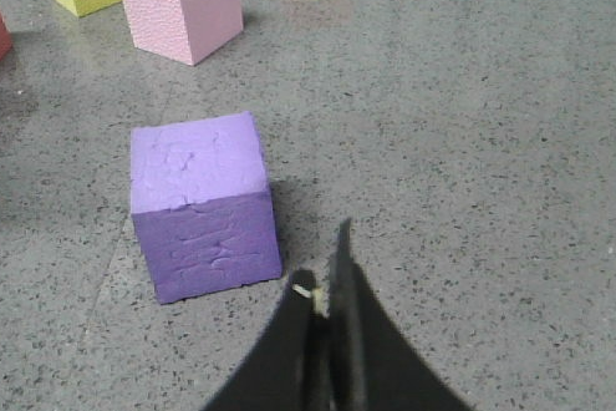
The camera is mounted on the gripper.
Edge to edge, how wide is the purple cube located at <202, 203> (inches)?

2.3 in.

